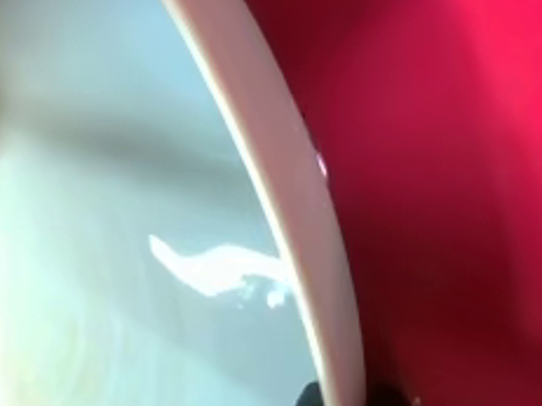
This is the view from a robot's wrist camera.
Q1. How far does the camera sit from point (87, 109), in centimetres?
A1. Approximately 10.6 cm.

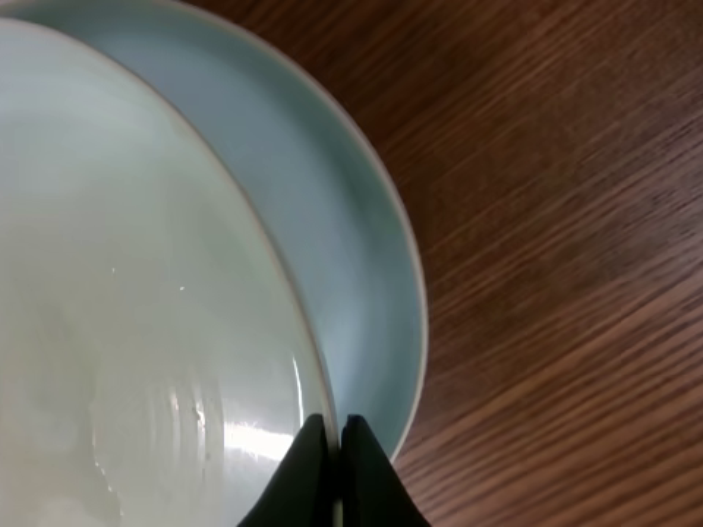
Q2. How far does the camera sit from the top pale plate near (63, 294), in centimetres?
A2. Approximately 12.4 cm.

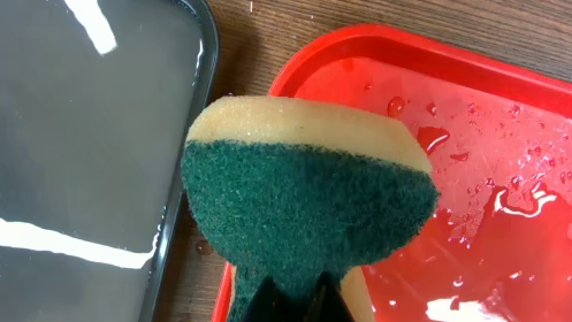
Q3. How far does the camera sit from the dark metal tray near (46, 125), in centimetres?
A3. Approximately 17.3 cm.

